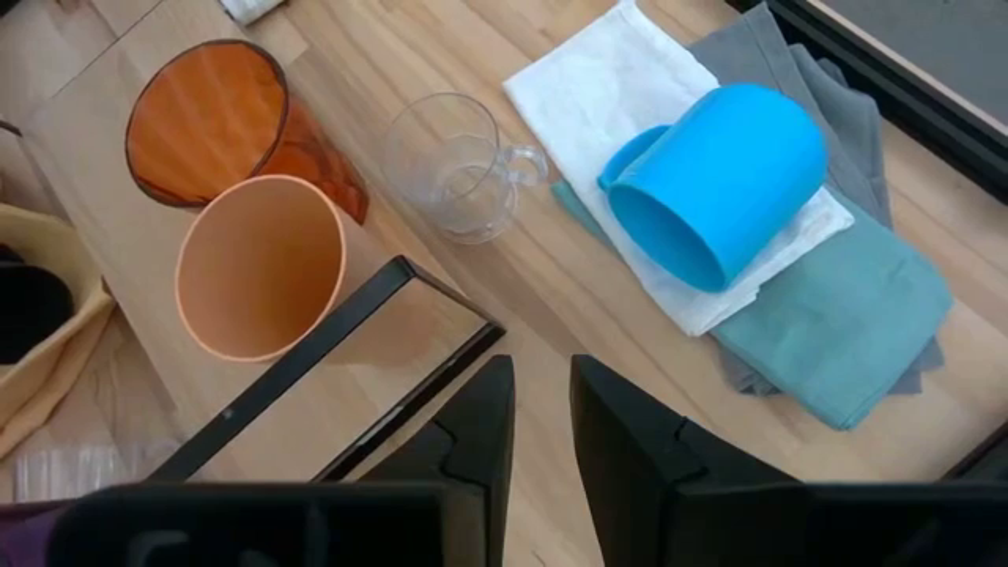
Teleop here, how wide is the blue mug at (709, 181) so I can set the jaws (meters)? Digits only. 0.110
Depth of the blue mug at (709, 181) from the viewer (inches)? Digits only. 9.7
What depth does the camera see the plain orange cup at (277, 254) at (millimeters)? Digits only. 244
